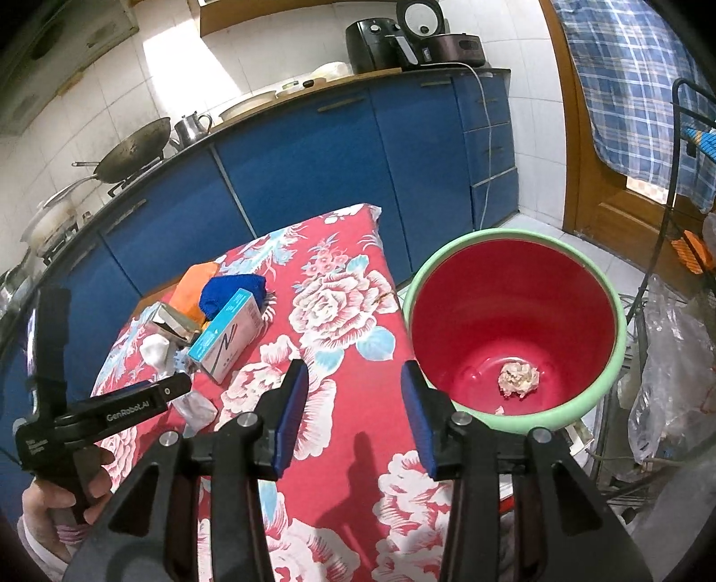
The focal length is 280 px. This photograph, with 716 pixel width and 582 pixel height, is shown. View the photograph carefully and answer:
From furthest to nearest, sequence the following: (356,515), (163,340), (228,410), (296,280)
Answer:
1. (296,280)
2. (163,340)
3. (228,410)
4. (356,515)

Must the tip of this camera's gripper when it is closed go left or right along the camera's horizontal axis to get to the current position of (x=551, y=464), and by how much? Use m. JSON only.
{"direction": "right", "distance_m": 0.051}

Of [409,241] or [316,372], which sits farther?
[409,241]

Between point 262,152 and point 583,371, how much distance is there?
0.803 m

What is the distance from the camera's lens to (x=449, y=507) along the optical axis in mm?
118

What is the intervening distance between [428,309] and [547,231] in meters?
1.193

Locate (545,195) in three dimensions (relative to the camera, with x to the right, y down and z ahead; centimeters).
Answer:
(94.0, -50.4, 106.0)

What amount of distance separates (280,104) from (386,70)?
1.141 ft

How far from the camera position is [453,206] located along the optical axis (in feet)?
3.360

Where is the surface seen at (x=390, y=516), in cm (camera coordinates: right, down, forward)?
(2.0, 13.1, 12.4)

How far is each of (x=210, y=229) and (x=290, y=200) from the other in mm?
235

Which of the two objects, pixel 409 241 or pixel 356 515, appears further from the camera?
pixel 409 241

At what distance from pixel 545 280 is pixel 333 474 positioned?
33.6cm

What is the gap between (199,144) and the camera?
1.691 ft

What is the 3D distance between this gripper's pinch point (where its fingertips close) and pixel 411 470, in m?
0.079

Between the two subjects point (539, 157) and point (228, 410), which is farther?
point (539, 157)

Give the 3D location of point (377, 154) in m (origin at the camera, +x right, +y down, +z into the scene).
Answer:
(0.065, -0.439, 0.769)

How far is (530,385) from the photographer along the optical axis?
14.27 inches

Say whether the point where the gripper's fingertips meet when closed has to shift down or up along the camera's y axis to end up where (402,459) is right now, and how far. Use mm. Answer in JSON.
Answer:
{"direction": "down", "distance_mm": 67}

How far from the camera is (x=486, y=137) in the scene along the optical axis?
36.78 inches

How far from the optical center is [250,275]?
31.0 centimetres

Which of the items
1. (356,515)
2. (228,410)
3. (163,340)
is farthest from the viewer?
(163,340)

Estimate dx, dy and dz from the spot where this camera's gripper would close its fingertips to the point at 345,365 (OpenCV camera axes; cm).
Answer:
(-1.0, 2.0, 9.3)

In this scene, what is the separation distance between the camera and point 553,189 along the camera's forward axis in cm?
100.3

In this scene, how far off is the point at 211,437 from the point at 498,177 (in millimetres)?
1359

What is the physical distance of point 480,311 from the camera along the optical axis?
39.2 centimetres

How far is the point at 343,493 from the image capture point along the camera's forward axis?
144 millimetres
